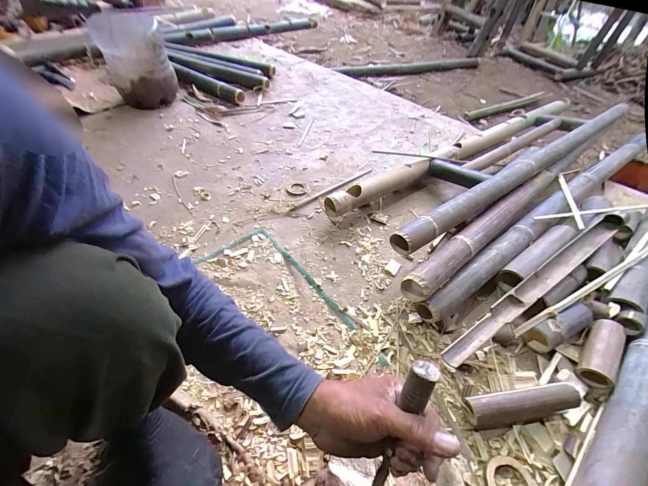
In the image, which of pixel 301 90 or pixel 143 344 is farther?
pixel 301 90

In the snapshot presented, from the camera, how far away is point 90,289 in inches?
6.15

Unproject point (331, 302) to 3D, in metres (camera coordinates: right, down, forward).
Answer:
(0.018, 0.137, 0.650)

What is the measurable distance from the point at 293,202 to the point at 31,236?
2.385 ft

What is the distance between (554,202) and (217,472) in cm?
106.1

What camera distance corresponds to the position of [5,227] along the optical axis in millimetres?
142

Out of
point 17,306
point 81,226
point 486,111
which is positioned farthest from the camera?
point 486,111

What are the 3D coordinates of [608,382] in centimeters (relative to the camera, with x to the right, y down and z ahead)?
(54.2, 26.5, 53.8)

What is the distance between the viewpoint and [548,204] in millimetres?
833

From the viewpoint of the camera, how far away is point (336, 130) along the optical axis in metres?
1.162

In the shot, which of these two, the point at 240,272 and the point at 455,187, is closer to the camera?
the point at 240,272

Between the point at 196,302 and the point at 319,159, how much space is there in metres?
0.808

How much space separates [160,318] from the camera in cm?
19.4

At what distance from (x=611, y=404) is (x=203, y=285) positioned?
0.721m

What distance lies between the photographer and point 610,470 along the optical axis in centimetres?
42.1

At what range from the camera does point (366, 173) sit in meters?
0.977

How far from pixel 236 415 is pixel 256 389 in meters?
0.258

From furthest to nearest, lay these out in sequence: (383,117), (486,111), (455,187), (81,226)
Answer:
1. (486,111)
2. (383,117)
3. (455,187)
4. (81,226)

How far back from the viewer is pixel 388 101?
53.34 inches

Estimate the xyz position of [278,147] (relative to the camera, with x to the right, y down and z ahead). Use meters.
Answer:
(-0.169, -0.355, 1.056)

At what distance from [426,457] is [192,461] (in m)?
0.357

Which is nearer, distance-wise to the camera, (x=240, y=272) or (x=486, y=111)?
(x=240, y=272)

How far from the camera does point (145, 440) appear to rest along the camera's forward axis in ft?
1.357
